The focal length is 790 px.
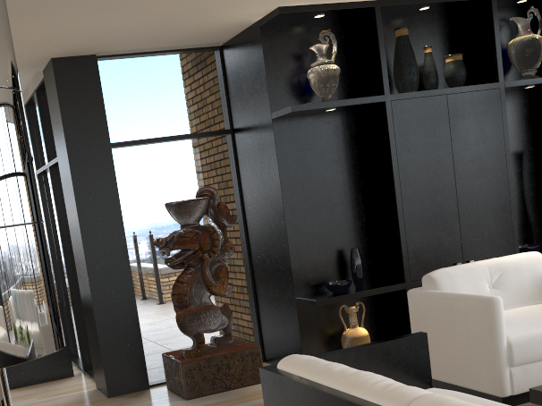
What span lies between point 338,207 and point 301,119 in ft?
2.44

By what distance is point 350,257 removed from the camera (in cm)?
625

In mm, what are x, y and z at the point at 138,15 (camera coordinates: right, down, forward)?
(-882, -1226, 5378)

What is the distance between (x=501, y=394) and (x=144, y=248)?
3.30 meters

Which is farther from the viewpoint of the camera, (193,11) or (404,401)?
(193,11)

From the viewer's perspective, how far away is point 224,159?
689 cm

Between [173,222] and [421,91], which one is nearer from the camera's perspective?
[421,91]

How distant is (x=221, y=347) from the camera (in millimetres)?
6231

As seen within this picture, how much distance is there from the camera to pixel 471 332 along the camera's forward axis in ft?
14.6

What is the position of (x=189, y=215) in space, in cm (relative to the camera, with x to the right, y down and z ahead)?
(-63, 10, 609)

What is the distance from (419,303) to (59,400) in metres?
3.26

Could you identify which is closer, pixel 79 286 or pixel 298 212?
pixel 298 212

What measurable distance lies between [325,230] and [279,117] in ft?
3.09

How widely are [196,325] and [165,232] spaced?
3.31 ft

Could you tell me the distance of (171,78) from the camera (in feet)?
22.1

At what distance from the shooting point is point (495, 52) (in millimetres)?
6575

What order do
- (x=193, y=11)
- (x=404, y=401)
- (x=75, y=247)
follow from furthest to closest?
(x=75, y=247)
(x=193, y=11)
(x=404, y=401)

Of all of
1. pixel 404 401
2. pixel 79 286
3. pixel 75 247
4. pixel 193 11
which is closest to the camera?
pixel 404 401

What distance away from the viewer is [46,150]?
24.5 ft

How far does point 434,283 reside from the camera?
487 centimetres

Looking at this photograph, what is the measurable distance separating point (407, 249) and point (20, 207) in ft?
11.5

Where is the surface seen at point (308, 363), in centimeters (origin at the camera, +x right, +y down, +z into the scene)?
(15, 62, 303)

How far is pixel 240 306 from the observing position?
6.89 m
